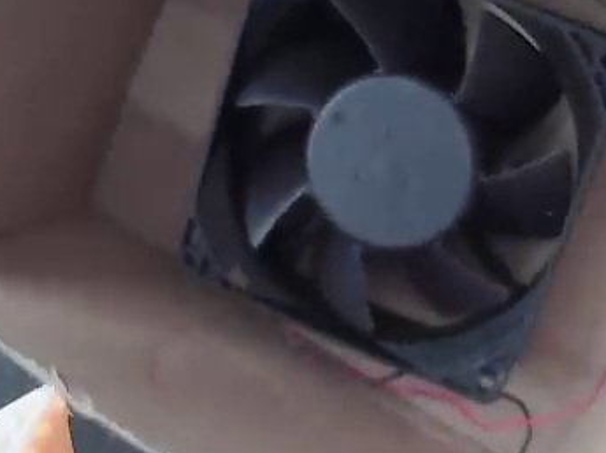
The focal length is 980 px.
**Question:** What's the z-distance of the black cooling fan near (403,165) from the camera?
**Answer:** 22.6 centimeters, roughly.

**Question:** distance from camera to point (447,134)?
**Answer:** The depth is 22.1 centimeters.

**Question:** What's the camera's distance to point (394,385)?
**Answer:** Point (394,385) sits about 27.0 centimeters away.

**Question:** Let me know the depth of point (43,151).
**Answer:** Maybe 25.2 centimeters.

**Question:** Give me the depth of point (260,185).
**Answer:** Its depth is about 24.4 centimeters.

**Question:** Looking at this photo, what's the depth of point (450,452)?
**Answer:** Looks like 25.6 centimeters.

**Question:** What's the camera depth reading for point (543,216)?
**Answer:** The camera is 22.7 centimeters from point (543,216).

